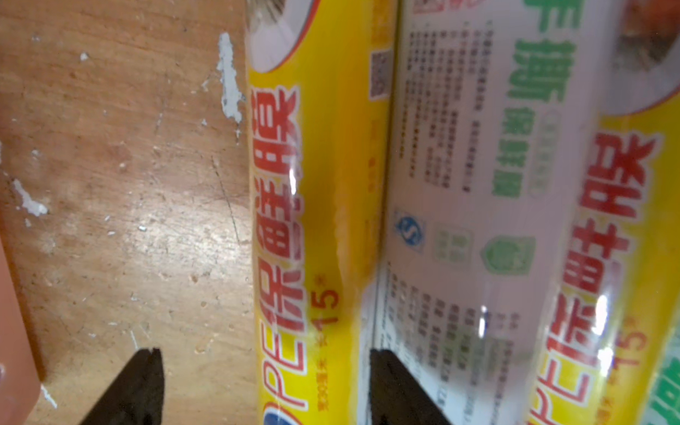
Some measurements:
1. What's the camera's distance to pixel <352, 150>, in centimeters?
9.1 cm.
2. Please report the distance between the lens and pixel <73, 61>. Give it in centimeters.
10.6 cm.
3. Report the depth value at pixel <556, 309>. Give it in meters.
0.125 m.
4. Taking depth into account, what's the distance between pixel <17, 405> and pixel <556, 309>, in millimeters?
198 mm.
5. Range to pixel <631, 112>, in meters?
0.099 m.
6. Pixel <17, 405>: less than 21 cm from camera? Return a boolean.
True
